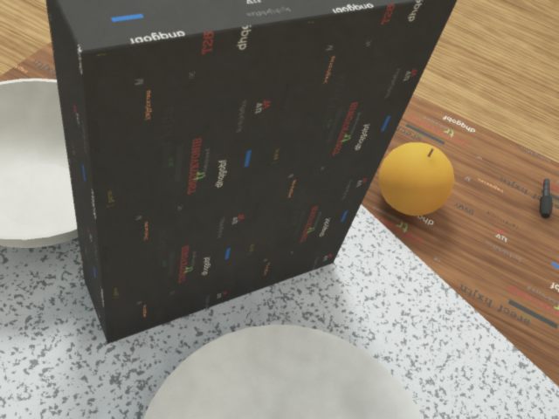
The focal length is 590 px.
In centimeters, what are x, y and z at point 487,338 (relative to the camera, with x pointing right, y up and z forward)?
(17.9, -11.1, 51.0)

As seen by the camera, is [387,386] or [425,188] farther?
[425,188]

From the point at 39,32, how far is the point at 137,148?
1472 mm

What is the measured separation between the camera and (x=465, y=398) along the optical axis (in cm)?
47.1

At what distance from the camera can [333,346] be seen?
0.453 m

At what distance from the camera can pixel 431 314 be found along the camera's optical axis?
51.4 cm

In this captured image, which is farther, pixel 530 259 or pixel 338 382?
pixel 530 259

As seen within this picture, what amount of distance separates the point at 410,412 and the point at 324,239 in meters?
0.145

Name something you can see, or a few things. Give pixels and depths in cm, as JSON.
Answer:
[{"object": "plug", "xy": [546, 200], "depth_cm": 61.3}]

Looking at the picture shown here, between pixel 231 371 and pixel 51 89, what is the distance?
0.962ft

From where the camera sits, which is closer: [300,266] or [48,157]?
[300,266]

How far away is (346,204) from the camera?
17.73 inches

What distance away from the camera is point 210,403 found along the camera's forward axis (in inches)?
16.63

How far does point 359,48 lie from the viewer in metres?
0.315

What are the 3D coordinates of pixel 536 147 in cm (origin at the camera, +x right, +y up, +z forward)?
(72.5, 17.6, 167.1)

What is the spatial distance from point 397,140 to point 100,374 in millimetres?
389

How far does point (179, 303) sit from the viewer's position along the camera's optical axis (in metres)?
0.447

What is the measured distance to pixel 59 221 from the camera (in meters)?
0.498
